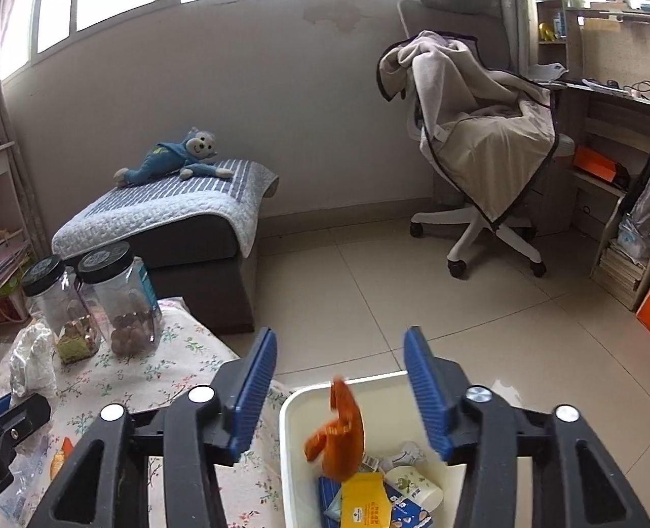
**Estimate depth: the spot at pixel [190, 278]. [cm]**
70.1 cm

**From this vantage point, how far off is the spot at pixel [315, 262], in cm?**
112.7 cm

**How far is the spot at pixel [190, 278] to the spot at pixel [596, 381], in cm?**
105.4 cm

